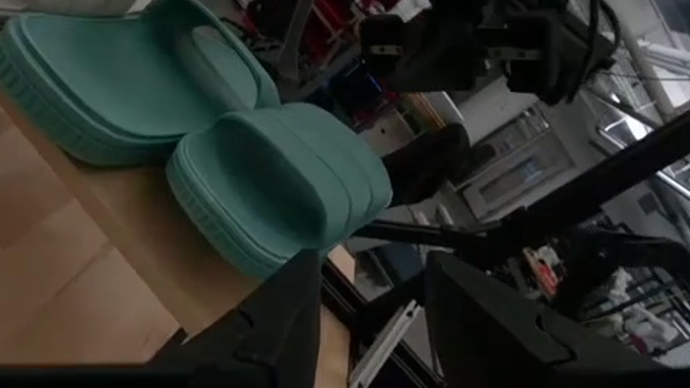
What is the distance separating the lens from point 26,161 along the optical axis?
378 mm

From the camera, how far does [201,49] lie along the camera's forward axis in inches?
12.46

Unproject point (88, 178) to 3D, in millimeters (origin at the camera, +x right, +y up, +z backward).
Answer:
(-124, 7, -220)

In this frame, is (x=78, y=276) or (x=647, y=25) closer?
(x=78, y=276)

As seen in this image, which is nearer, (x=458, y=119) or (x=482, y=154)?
(x=458, y=119)

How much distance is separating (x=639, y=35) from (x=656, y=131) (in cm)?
394.7

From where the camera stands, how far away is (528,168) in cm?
399.1

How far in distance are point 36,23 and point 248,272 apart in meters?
0.15

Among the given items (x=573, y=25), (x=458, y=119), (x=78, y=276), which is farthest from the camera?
(x=458, y=119)

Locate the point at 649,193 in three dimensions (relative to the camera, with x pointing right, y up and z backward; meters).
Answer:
(2.752, 0.007, -4.260)

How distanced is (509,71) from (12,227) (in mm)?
413

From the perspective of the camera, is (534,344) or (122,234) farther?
(122,234)

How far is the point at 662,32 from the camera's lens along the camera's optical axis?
3621 mm

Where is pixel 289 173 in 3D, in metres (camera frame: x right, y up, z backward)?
(-0.030, 0.011, -0.247)

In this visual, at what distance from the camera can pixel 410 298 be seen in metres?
0.66

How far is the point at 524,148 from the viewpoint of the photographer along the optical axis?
13.200 ft

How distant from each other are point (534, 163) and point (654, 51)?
1.25m

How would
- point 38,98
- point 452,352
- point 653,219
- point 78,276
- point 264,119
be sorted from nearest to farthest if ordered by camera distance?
point 452,352
point 38,98
point 264,119
point 78,276
point 653,219

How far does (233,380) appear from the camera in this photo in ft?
0.15

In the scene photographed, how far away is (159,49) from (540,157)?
4086 mm

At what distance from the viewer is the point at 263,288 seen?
83mm

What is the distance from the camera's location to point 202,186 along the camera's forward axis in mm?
221

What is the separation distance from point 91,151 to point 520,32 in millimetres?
319
